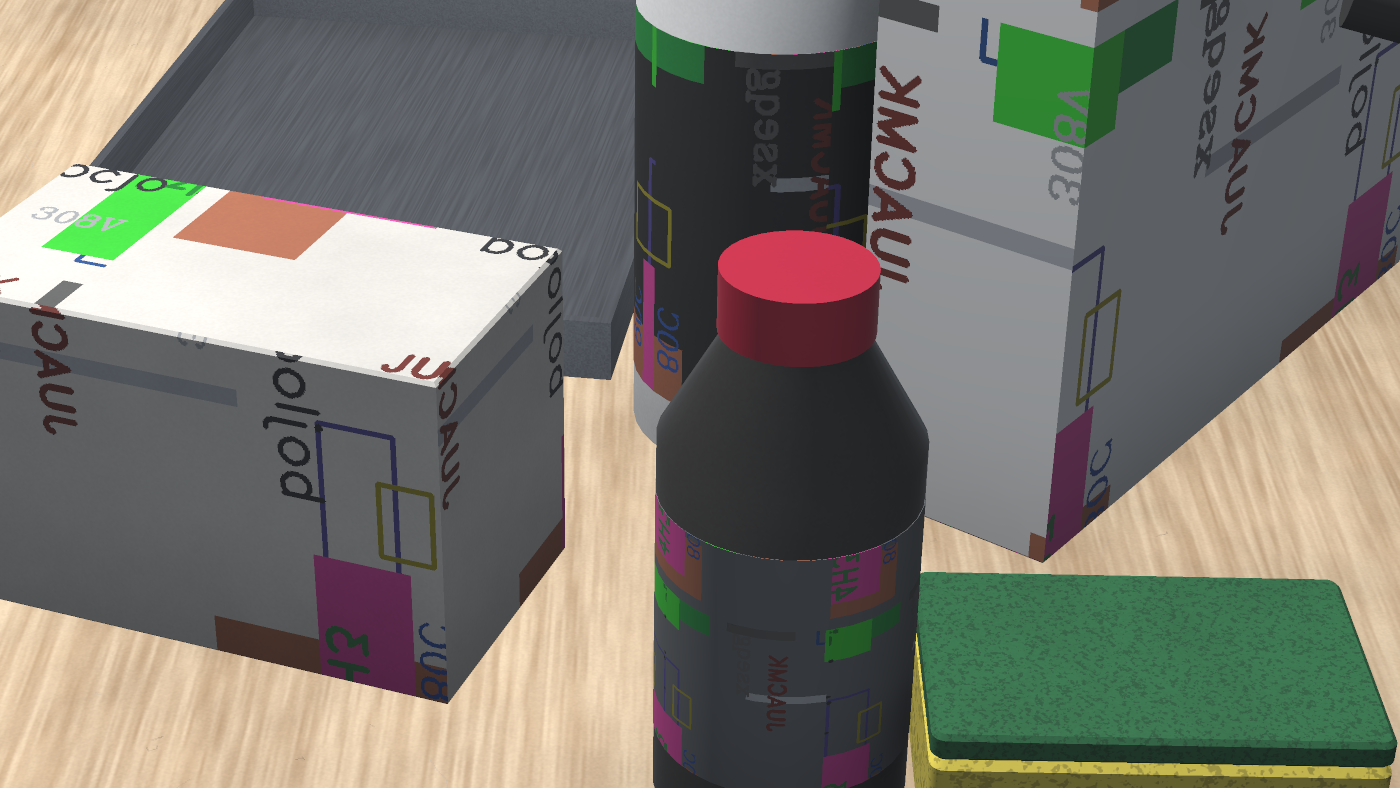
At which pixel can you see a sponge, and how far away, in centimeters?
[1142,684], 50.7 centimeters

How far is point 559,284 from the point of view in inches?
22.44

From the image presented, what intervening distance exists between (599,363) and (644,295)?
0.046 meters

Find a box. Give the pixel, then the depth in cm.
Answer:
(277, 426), 53.2 cm

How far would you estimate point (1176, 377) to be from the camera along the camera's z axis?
24.99 inches

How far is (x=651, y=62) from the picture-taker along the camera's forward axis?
1.975 ft

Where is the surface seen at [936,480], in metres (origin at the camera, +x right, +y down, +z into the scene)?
(0.056, 0.021, 0.614)

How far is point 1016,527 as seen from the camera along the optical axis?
1.984 ft

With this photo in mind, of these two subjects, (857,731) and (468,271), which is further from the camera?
(468,271)

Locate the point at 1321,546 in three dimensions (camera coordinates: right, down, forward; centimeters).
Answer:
(14.8, 3.6, 61.4)

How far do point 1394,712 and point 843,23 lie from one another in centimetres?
19.4

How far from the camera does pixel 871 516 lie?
477 mm

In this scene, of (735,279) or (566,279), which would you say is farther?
(566,279)

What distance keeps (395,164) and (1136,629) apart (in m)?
0.340

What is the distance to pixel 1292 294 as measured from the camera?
683 mm

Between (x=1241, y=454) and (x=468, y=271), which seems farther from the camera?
(x=1241, y=454)

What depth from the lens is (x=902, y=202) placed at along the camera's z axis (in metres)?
0.588

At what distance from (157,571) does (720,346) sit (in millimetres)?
155

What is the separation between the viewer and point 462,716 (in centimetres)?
54.9
